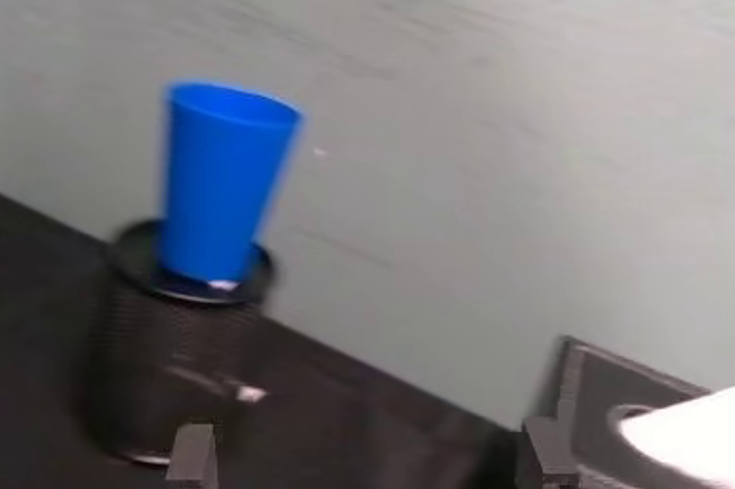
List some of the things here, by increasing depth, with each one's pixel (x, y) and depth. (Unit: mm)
- blue cup: [229, 145], 321 mm
- black mesh pen holder: [170, 351], 342 mm

